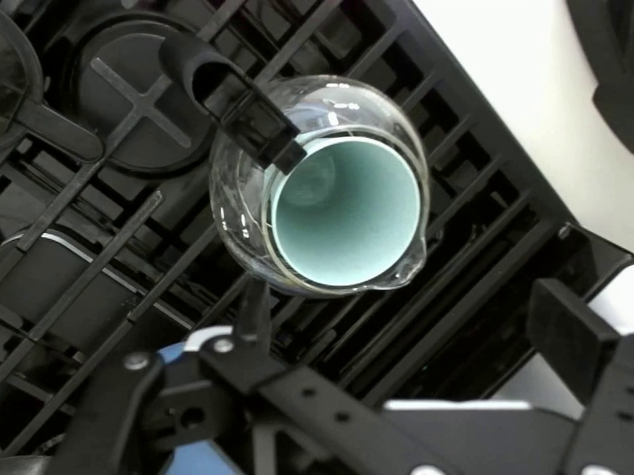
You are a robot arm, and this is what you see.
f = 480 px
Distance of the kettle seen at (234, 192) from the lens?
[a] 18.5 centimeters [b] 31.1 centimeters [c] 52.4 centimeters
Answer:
[b]
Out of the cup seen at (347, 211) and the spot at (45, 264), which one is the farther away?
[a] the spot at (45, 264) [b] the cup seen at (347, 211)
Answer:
[a]
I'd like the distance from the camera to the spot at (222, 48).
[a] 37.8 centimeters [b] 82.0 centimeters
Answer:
[a]
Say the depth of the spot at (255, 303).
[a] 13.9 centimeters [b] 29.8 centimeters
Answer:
[a]
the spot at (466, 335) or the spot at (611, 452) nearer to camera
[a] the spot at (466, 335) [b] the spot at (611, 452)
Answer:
[b]
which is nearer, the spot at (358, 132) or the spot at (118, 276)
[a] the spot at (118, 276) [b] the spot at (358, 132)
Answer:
[b]
